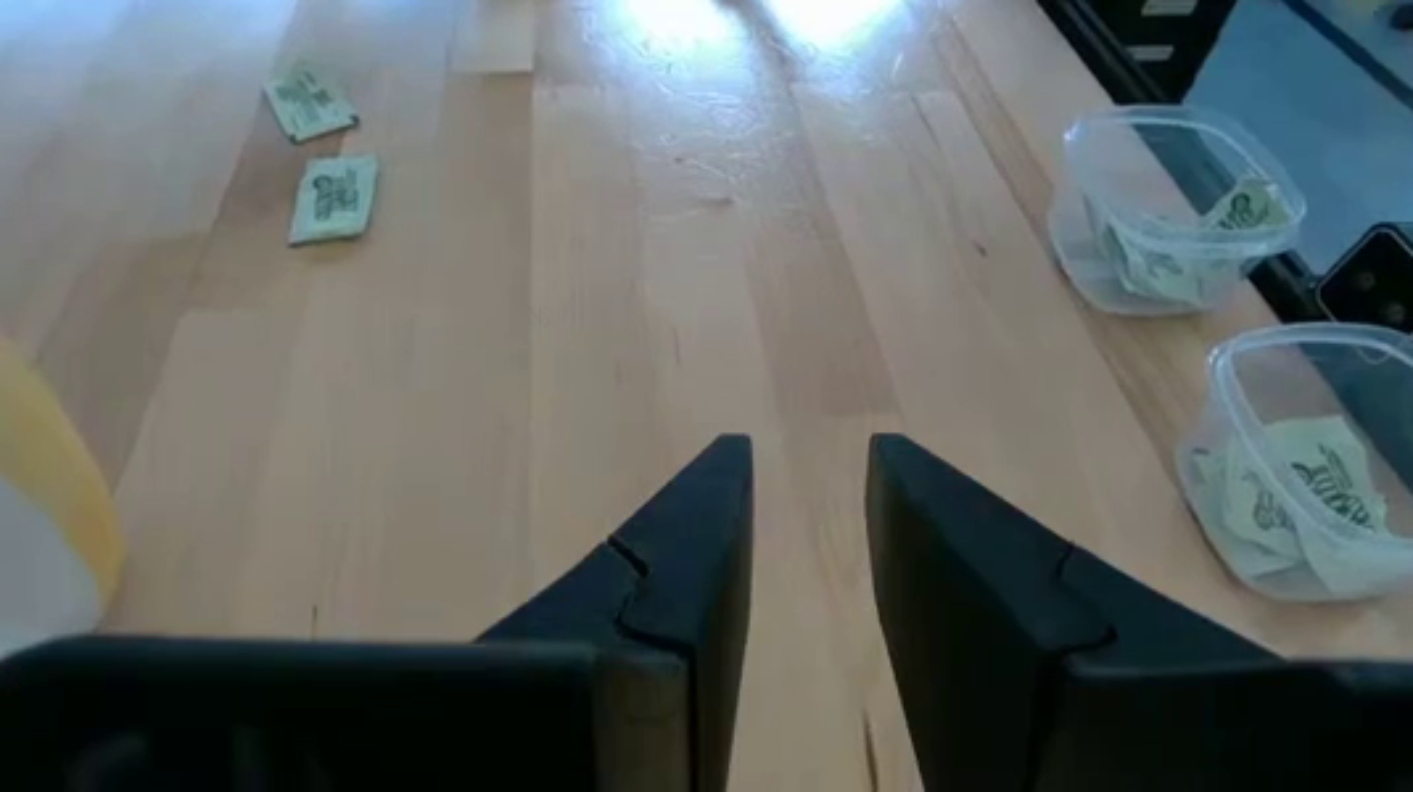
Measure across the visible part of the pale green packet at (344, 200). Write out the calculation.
Actual span ≈ 3.4 cm
Endpoints: (297, 200), (371, 200)
Apparent span = 371 - 297 = 74 px
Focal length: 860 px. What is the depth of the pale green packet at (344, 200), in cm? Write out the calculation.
Depth = focal length · actual span / apparent span = 860 · 3.4 / 74 = 39.5 cm
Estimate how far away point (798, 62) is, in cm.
49.8
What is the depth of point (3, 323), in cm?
33.7
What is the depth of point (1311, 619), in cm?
28.5
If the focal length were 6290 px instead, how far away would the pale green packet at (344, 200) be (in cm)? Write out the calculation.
Depth = focal length · actual span / apparent span = 6290 · 3.4 / 74 = 289.0 cm
